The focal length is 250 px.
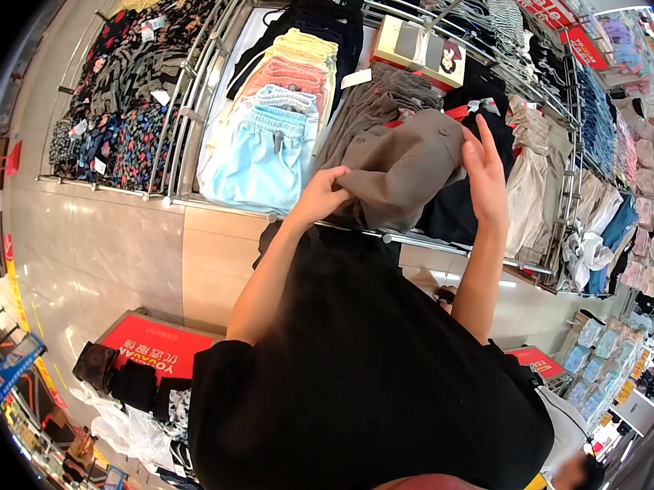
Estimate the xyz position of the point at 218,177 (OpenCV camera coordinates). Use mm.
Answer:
(-274, -167, 571)

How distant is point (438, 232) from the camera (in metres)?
0.729

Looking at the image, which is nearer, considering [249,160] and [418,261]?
[249,160]

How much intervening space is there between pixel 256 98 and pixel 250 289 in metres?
0.454

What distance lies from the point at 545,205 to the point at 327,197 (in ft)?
3.296

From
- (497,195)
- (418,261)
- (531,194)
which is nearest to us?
(497,195)

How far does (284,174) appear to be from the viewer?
62.2cm

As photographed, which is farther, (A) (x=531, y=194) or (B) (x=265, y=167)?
(A) (x=531, y=194)

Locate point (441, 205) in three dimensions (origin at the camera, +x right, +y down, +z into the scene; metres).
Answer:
(0.334, -0.117, 0.677)

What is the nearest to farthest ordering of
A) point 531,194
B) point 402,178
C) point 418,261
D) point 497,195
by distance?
point 497,195 < point 402,178 < point 531,194 < point 418,261

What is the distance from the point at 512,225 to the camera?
0.766 m

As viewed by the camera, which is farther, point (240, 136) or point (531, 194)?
point (531, 194)

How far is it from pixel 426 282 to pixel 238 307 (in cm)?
146.0

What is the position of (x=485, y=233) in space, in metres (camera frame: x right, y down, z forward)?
(0.234, -0.017, 0.320)

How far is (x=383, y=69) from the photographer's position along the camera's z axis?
53.0 cm

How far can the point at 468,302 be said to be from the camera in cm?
35.4

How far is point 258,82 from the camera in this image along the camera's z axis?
0.519m

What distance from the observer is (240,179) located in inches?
23.21

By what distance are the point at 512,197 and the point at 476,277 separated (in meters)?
0.635

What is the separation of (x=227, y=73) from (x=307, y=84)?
294 mm

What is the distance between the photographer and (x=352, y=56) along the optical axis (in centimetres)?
57.9

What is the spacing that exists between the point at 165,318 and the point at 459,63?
6.543 ft

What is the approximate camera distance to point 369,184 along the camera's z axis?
391 millimetres
